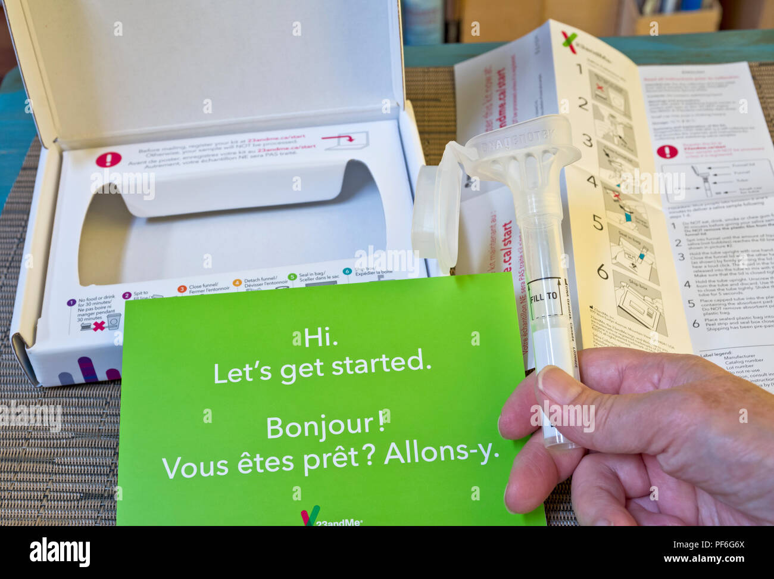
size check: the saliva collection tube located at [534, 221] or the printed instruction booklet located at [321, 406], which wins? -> The printed instruction booklet.
